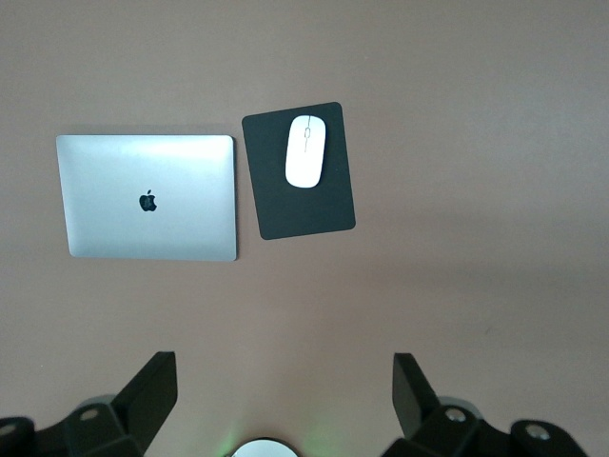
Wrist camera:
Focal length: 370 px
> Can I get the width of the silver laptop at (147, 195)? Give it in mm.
211mm
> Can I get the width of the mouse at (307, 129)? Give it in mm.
56mm
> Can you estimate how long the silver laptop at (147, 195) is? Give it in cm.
30.3cm
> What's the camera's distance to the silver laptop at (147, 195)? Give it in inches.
24.7in
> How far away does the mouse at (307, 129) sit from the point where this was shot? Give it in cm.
57.8cm
